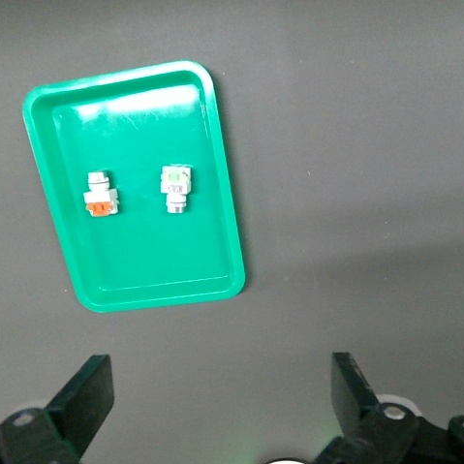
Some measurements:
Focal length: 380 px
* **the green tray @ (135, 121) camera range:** 526 millimetres
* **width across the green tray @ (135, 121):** 262 millimetres
